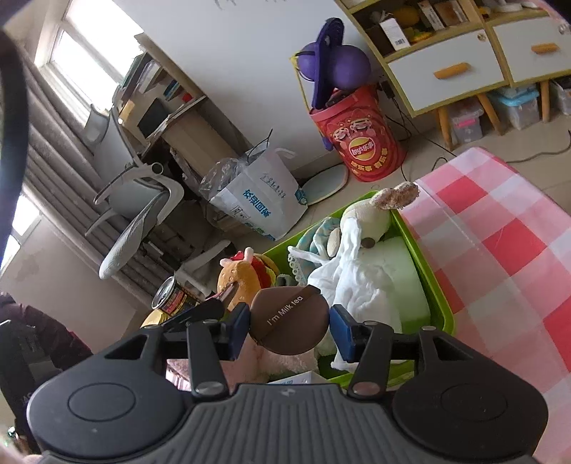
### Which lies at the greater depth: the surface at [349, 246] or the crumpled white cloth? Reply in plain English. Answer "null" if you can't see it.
Checking the surface at [349, 246] against the crumpled white cloth, the farther from the camera turns out to be the surface at [349, 246].

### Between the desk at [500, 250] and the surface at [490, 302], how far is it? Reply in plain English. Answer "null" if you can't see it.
The surface at [490, 302] and the desk at [500, 250] are 6.0 cm apart.

